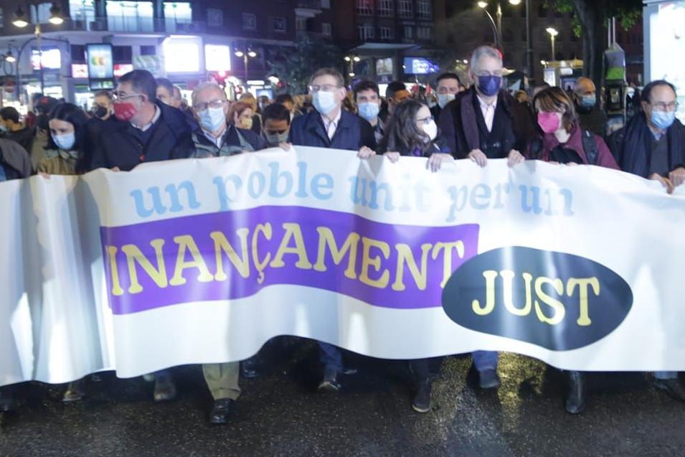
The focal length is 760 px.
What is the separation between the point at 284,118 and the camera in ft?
26.8

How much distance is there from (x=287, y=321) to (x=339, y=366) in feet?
1.59

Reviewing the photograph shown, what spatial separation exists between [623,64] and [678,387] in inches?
623

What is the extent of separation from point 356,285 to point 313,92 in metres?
1.54

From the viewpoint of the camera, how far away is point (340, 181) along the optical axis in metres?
4.91

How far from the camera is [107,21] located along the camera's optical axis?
4995 cm

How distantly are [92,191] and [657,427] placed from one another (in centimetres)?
365

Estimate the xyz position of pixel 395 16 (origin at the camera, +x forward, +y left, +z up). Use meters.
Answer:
(73.19, -5.26, 20.89)

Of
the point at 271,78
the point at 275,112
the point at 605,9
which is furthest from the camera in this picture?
the point at 271,78

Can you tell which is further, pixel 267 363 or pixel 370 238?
pixel 267 363

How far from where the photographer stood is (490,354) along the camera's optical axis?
195 inches

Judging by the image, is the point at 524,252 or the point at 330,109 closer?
the point at 524,252

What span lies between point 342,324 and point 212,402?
3.11 feet

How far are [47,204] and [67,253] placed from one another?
0.33 m

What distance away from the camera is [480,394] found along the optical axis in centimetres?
492

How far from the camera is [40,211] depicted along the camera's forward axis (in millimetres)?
4922

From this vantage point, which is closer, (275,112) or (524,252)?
(524,252)

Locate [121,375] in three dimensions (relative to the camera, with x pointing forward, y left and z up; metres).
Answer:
(4.96, 1.36, -0.89)

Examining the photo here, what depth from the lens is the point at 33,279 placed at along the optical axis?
4.93 metres

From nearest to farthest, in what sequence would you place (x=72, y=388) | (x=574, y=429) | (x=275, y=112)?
(x=574, y=429) → (x=72, y=388) → (x=275, y=112)

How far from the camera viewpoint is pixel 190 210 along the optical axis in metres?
4.90

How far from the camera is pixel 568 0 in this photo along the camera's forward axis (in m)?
19.6

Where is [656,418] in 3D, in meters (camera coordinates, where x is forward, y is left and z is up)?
(4.39, -1.81, -1.08)
